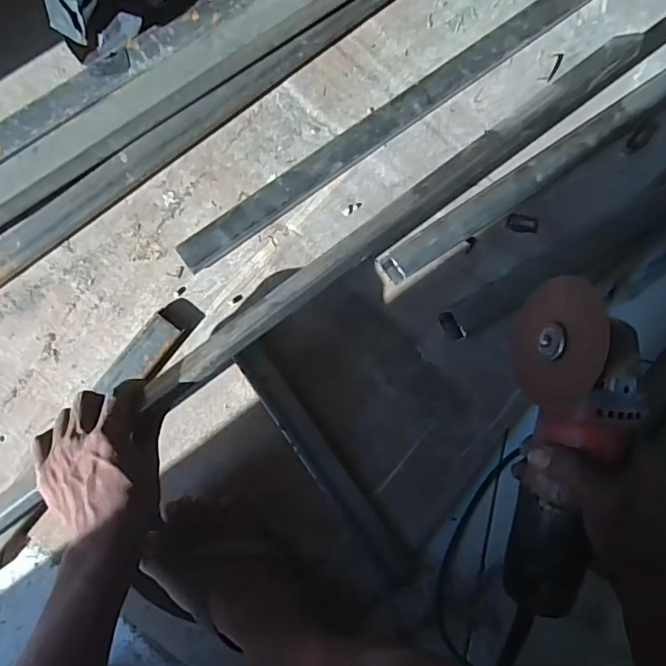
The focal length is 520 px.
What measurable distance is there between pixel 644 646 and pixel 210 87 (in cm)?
60.8

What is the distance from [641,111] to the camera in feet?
2.001

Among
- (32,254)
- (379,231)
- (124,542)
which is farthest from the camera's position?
(32,254)

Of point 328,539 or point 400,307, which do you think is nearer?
point 328,539

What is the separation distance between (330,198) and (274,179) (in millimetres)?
65

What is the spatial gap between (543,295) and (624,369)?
7.7 centimetres

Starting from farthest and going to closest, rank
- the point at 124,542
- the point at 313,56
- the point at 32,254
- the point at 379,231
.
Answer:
1. the point at 313,56
2. the point at 32,254
3. the point at 379,231
4. the point at 124,542

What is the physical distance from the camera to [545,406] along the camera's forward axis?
424mm

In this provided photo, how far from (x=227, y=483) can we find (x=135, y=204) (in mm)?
313

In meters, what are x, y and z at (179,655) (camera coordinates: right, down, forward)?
(-0.157, 0.329, 0.497)

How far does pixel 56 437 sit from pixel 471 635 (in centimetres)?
47.3

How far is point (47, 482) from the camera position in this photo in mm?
388

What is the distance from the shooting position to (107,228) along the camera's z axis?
1.780 ft

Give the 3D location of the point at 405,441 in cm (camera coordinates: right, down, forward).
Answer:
(7.3, 11.7, 55.5)

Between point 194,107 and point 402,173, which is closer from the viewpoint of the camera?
point 194,107

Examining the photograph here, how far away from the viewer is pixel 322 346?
0.559m

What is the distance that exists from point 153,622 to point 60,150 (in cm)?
48.2

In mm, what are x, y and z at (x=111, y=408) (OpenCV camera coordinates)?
(-182, 62, 405)

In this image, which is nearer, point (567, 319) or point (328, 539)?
point (567, 319)

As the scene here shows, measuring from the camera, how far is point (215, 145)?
573mm

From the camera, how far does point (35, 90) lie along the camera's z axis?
0.538 m

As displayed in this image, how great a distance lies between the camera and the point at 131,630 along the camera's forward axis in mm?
498

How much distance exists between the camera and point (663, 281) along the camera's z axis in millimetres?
641
